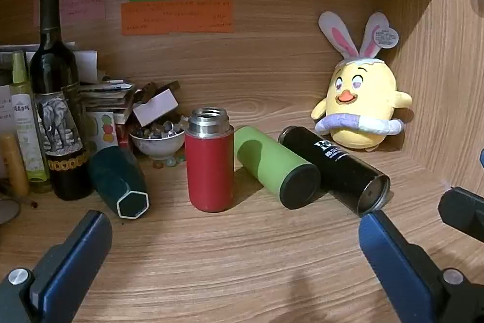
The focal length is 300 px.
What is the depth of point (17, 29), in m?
0.439
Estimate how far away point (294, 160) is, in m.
0.379
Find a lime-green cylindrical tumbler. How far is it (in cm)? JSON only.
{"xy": [275, 170], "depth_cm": 38.4}
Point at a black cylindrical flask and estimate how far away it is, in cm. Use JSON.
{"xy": [335, 168], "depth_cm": 38.4}
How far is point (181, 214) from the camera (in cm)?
37.5
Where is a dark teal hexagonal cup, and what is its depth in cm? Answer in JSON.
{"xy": [120, 181], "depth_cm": 34.5}
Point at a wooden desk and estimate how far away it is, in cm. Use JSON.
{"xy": [217, 295], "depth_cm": 25.2}
